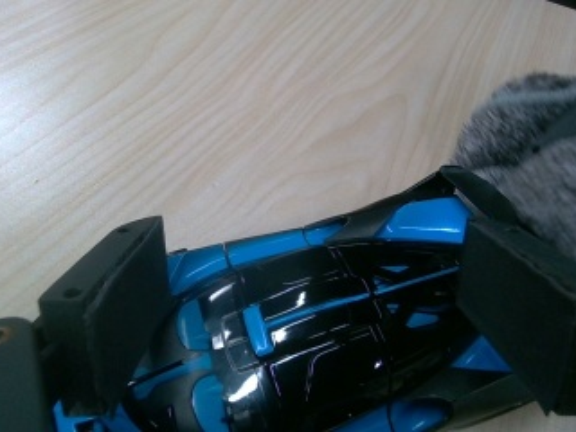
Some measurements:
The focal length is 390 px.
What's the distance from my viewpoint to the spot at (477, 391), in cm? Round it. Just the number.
9

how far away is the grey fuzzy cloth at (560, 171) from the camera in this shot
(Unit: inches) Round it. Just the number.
5

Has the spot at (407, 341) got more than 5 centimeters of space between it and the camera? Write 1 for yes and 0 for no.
1

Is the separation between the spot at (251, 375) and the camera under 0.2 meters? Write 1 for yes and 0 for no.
1

